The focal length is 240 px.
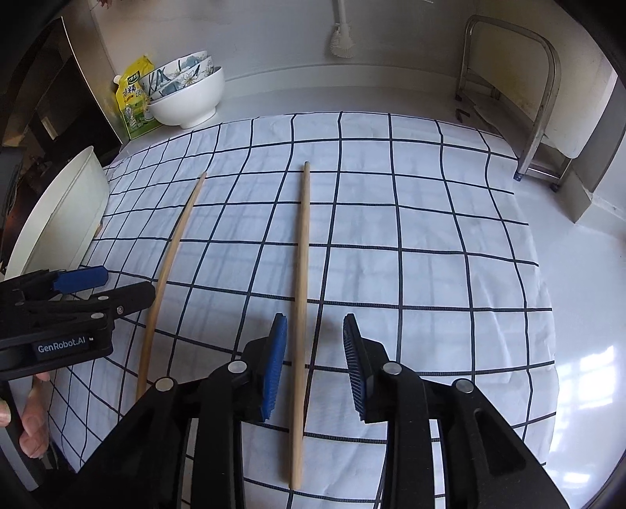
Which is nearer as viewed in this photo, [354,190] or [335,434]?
[335,434]

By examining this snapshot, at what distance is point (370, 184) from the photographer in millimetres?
185

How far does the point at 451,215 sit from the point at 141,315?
255mm

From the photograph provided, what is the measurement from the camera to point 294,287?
150mm

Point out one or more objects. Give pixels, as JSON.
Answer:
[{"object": "brush", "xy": [340, 39]}]

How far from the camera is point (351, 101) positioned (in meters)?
0.279

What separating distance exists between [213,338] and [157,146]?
11.93 inches

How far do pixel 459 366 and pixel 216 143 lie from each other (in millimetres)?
307

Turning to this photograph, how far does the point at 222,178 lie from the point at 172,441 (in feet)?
0.731

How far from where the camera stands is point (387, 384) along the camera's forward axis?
7.3cm

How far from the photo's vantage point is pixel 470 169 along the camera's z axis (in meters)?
0.176

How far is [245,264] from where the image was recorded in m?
0.163

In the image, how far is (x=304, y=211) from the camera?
17.8cm

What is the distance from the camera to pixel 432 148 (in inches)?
7.08

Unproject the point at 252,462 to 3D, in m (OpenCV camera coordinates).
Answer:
(-0.035, 0.110, 0.099)

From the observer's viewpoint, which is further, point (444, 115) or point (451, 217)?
point (444, 115)

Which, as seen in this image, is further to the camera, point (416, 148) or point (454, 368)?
point (416, 148)

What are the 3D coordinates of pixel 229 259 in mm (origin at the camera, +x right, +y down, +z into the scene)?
(-61, -6, 167)
